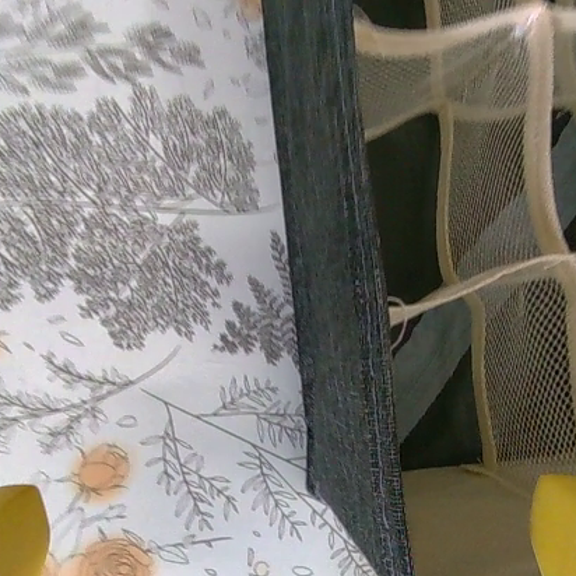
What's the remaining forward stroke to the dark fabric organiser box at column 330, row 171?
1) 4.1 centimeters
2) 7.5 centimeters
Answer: 2
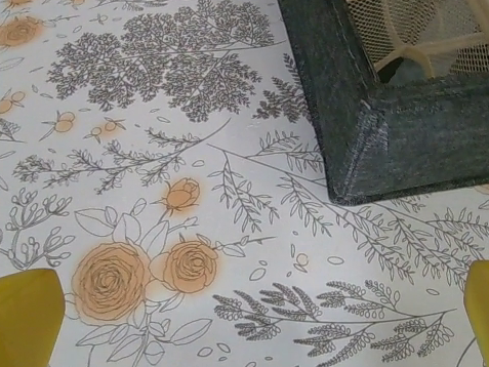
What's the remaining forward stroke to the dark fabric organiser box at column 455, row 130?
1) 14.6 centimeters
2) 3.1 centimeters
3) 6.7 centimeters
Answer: 3
